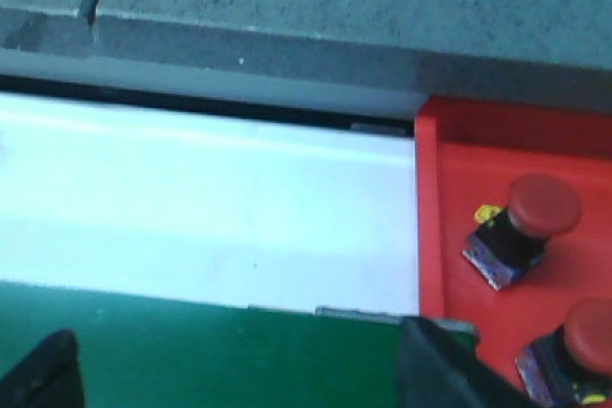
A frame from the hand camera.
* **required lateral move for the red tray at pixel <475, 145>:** right
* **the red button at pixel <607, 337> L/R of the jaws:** right
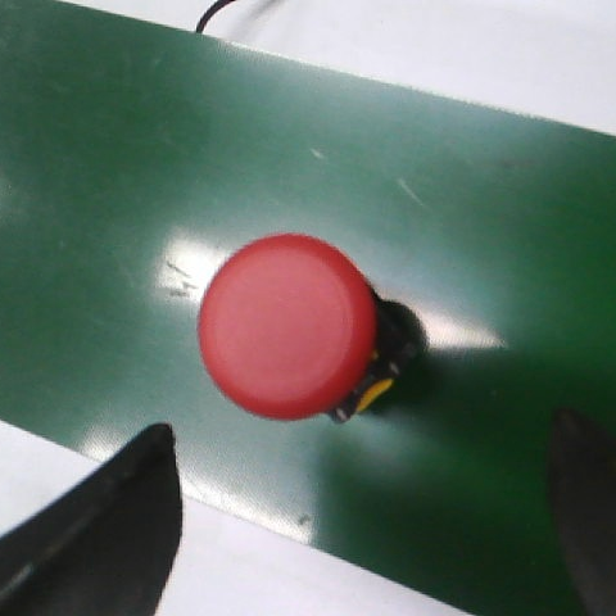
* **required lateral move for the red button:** left
